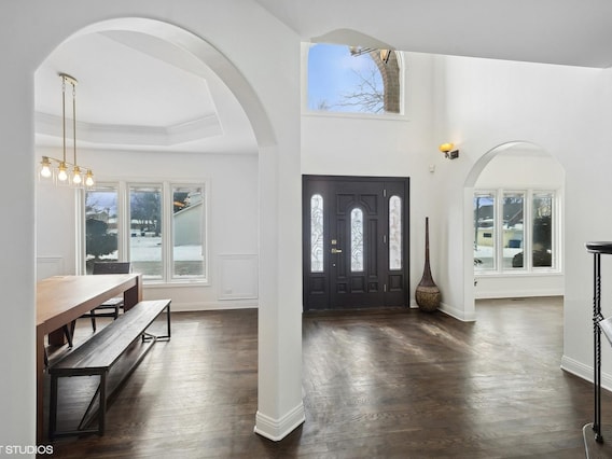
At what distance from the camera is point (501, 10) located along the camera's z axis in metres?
2.01

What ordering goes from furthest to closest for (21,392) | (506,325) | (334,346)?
(506,325), (334,346), (21,392)

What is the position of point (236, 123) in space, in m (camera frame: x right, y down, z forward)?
(-0.78, -1.20, 3.95)

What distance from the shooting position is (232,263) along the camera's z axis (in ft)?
18.4

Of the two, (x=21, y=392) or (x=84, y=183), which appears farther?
(x=84, y=183)

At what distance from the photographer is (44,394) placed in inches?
111

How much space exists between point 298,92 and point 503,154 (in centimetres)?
512

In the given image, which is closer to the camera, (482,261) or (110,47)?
(110,47)

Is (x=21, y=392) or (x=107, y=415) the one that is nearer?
(x=21, y=392)

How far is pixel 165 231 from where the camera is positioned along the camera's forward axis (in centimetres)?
554

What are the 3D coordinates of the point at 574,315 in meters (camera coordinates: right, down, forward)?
(2.37, 0.75, 3.05)

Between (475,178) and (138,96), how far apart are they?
4.25m

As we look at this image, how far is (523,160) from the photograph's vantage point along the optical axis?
20.1ft

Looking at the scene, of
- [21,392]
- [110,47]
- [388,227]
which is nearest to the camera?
[21,392]

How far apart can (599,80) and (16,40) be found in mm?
3775

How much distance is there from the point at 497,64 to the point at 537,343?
319cm

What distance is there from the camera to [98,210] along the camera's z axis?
5378mm

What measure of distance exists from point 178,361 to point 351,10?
323cm

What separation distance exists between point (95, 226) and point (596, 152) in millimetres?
6170

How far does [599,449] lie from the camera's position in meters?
1.58

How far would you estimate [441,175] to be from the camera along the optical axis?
207 inches

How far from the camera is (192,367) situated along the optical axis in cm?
320

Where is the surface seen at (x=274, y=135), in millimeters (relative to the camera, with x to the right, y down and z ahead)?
(-191, -568, 2106)
